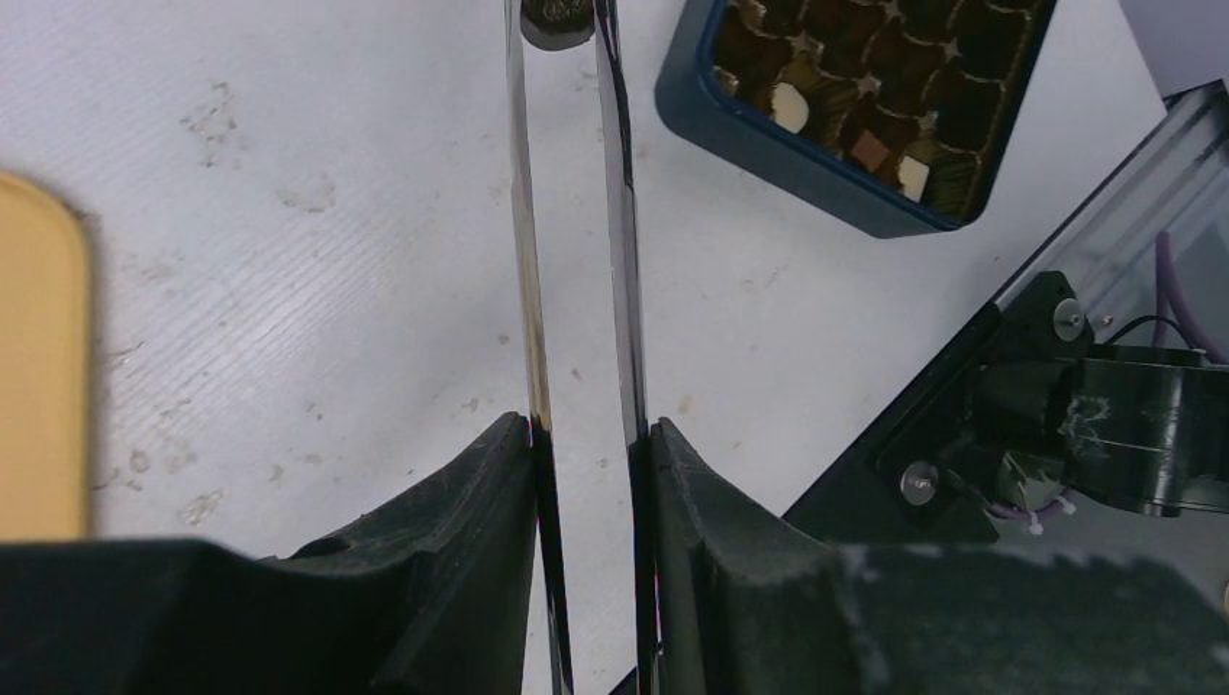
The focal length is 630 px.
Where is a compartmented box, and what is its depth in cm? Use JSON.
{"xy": [851, 94], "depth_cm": 32.4}
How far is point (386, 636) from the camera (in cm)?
5.3
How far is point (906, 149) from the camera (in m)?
0.34
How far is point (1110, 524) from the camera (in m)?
0.48
